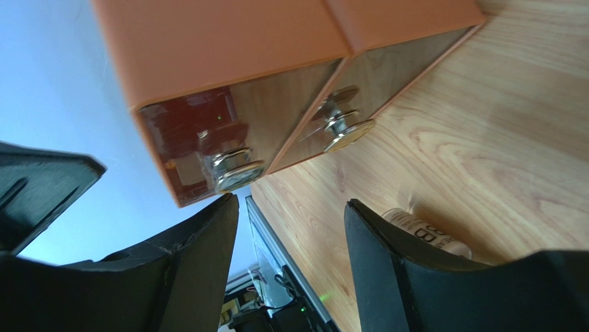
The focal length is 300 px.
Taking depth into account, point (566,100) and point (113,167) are 631 millimetres apart.
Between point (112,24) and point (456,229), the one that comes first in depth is point (112,24).
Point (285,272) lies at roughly 600 millimetres from the camera.
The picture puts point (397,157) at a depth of 211 millimetres.
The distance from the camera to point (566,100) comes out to 115 millimetres.
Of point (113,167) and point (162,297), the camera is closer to point (162,297).
